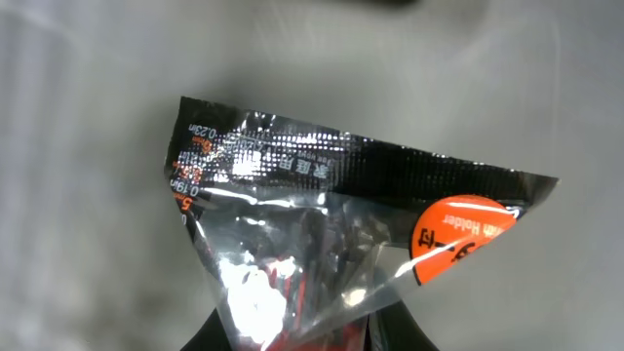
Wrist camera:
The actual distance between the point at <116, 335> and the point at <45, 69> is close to 3 inches.
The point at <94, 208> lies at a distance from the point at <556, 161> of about 5 inches.
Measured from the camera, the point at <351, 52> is 3 inches away.
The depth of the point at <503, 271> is 4 inches.
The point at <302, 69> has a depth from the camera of 3 inches.
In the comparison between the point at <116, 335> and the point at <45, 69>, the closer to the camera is the point at <45, 69>.
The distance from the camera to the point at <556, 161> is 3 inches.
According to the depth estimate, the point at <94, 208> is 4 inches from the camera.
